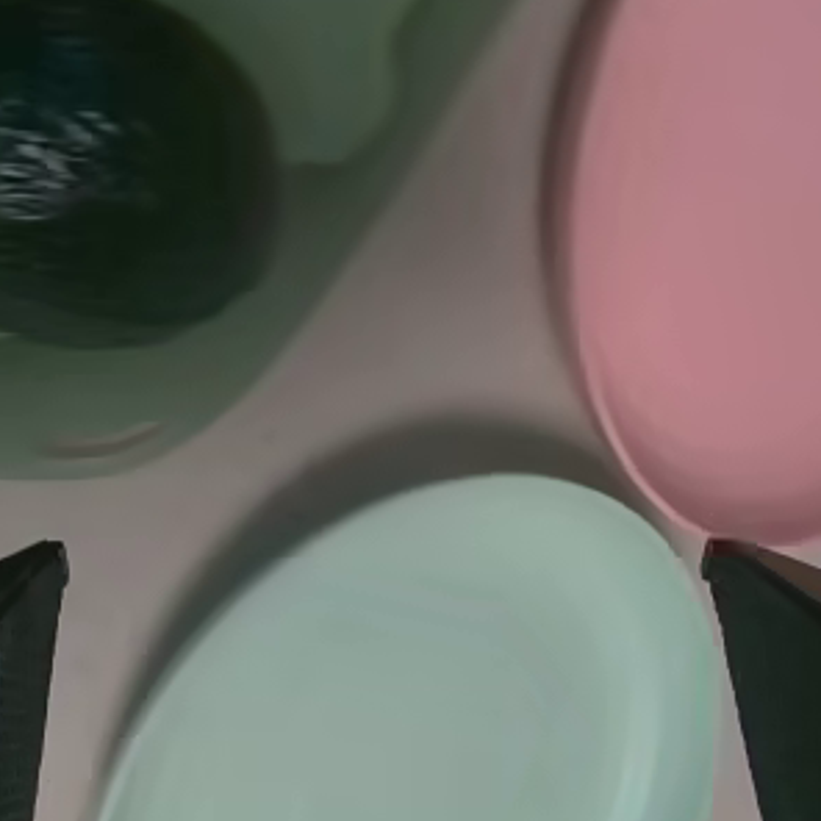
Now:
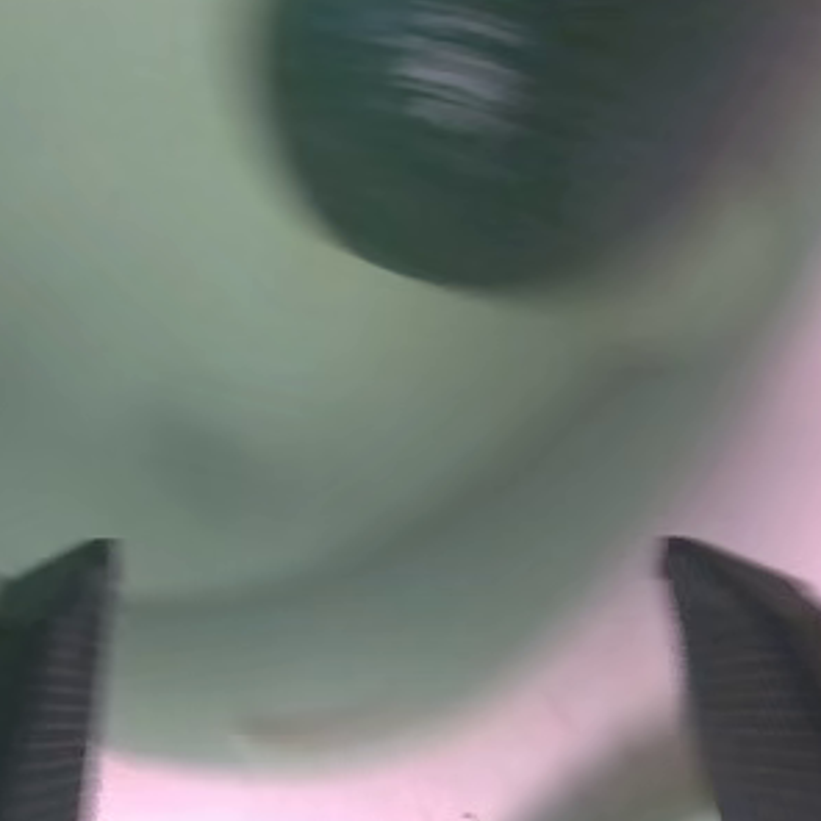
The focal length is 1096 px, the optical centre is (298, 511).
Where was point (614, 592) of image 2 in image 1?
[317, 346]
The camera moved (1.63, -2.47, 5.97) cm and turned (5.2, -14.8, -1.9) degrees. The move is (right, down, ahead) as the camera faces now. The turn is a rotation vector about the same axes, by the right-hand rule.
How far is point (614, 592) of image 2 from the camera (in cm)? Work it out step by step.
In image 1: (317, 346)
Lens distortion: small
Without the rotation = (317, 346) rotated by (-5.2, 14.8, 1.9) degrees = (611, 448)
Parallax in y = 448 - 592 = -144 px
Pixels from centre = 448 - 511 = -63 px
Depth = (focal length * move down - pixels from centre * move ahead) / parallax = (1096 * (-2.47) - (-63) * 5.97) / (-144) = (-2707.12 - (-376.11)) / (-144) = -2331.01 / (-144) = 16.2 cm
